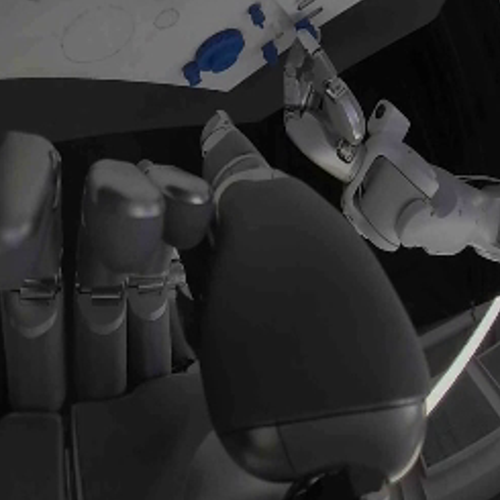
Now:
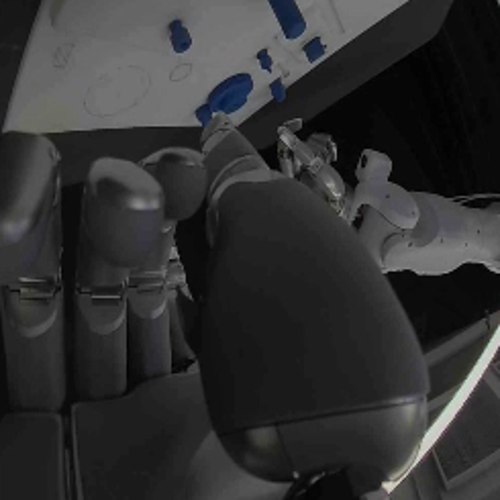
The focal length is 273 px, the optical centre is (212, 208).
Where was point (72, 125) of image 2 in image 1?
[50, 71]
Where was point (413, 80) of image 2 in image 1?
[409, 66]
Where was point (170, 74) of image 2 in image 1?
[155, 20]
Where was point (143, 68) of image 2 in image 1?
[126, 10]
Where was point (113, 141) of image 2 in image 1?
[95, 95]
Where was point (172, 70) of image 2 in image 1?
[157, 15]
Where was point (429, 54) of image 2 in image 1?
[427, 41]
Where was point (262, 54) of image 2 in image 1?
[254, 9]
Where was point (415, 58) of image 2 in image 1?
[412, 44]
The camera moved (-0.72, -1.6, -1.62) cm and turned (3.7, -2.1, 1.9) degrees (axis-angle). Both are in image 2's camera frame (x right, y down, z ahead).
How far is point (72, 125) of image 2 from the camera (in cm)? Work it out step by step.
Same point in image 1: (50, 71)
Lens distortion: too large to triangulate
Depth ~ 22.8 cm
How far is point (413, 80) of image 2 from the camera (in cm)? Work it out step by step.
Same point in image 1: (409, 66)
Lens distortion: too large to triangulate
Depth ~ 126.8 cm
